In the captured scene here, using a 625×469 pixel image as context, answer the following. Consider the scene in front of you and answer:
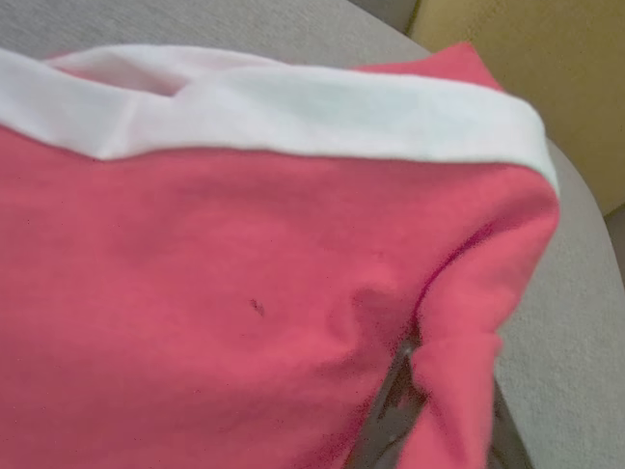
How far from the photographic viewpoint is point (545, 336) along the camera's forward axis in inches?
8.73

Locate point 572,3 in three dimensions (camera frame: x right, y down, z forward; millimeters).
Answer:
(199, -181, 359)

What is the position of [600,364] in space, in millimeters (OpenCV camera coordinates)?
(161, 71, 235)

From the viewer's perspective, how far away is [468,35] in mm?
418

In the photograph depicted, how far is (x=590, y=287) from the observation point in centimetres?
27.5

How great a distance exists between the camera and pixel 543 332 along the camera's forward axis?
22.2cm

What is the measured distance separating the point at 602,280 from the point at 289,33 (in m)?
0.241

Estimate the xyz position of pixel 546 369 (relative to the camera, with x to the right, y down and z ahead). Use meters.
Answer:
(0.112, 0.064, 0.208)

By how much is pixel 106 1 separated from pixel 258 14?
70 mm

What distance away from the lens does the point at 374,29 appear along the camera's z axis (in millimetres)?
309

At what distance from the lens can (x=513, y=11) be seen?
0.383 meters

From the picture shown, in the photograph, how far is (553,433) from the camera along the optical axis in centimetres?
18.7

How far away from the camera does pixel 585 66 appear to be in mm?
387

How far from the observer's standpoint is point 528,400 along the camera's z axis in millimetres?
190
